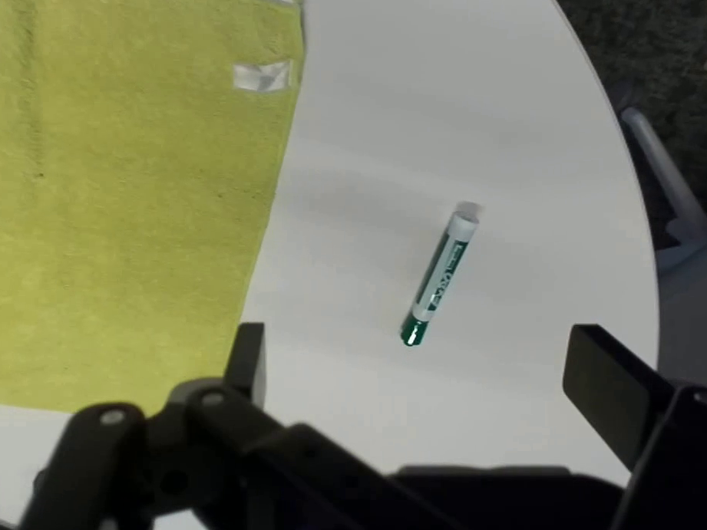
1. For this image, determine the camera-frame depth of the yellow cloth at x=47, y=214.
39.2 cm.
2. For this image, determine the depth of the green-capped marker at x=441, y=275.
44.5 cm.
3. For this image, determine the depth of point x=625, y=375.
13.6 cm.
